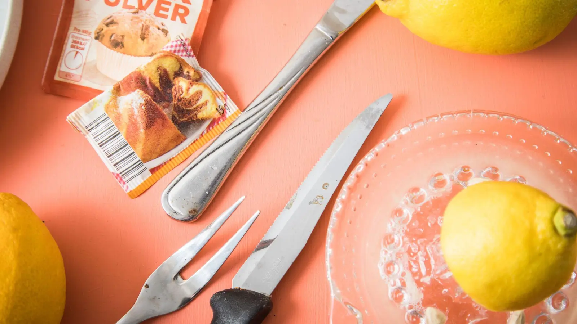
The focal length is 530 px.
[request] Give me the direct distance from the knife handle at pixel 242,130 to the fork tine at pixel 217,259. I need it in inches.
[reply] 2 in.
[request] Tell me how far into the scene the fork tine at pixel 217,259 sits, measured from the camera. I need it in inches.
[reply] 9 in.
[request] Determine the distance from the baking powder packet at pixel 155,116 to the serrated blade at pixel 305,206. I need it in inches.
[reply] 3 in.
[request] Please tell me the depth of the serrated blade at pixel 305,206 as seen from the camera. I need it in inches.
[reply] 9 in.
